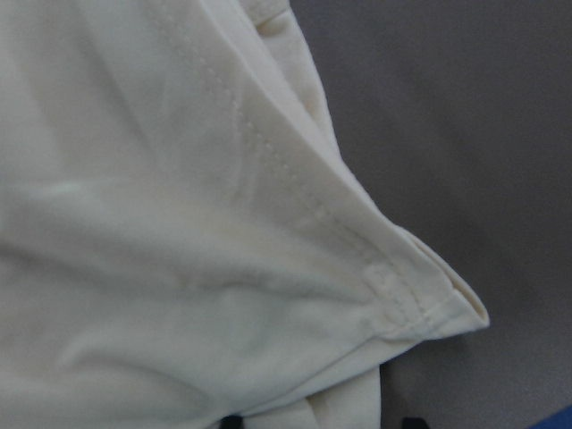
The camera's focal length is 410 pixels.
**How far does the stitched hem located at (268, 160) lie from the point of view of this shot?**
5.3 in

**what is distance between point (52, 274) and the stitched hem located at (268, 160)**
3.4 in

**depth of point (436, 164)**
5.6 in

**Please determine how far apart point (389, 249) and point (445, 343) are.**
1.6 in

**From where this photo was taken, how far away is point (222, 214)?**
5.6 in

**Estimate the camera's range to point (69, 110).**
5.4 in

